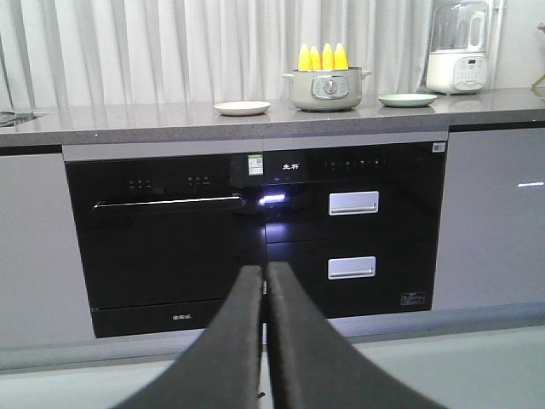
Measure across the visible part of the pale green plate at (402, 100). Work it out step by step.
True size ≈ 17.9 cm
Endpoints: (379, 100), (434, 100)
Size in the image = 434 − 379 = 55 px
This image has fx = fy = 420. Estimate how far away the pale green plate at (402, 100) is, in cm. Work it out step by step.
Depth = focal length × true size / size in the image = 420 × 17.9 / 55 = 136.7 cm
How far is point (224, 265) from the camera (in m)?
1.401
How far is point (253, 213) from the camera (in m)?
1.355
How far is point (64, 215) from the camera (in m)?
1.289
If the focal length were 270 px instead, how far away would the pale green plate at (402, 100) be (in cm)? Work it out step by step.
Depth = focal length × true size / size in the image = 270 × 17.9 / 55 = 87.9 cm
